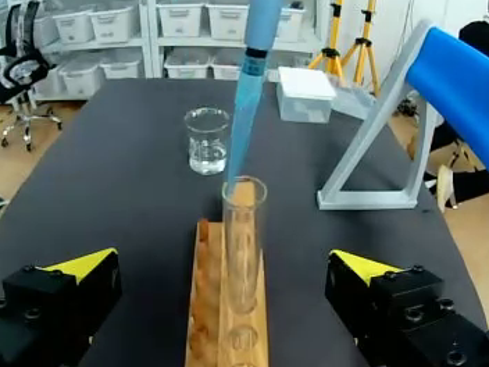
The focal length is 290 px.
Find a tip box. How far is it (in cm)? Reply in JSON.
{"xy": [307, 93], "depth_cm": 53.9}
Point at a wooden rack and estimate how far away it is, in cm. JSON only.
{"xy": [228, 334], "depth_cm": 18.2}
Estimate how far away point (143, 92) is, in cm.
67.0
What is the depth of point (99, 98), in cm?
65.0
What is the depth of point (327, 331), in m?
0.249
